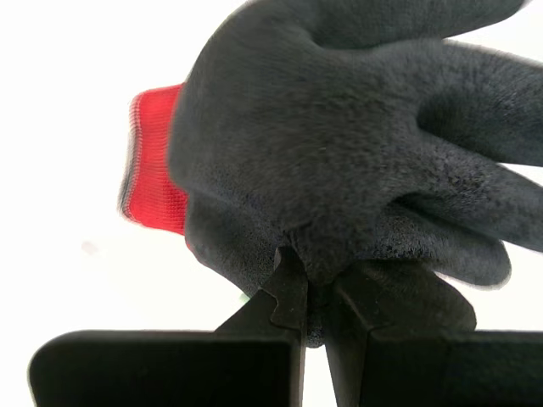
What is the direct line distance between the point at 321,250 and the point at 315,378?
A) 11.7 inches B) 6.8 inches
A) 11.7 inches
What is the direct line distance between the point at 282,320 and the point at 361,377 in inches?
0.7 inches
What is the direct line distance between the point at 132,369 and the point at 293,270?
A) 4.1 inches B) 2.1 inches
B) 2.1 inches
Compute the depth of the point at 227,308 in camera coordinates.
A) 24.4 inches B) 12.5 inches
B) 12.5 inches
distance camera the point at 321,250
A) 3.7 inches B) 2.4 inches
A) 3.7 inches
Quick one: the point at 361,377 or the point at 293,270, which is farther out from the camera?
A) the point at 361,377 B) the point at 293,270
B) the point at 293,270
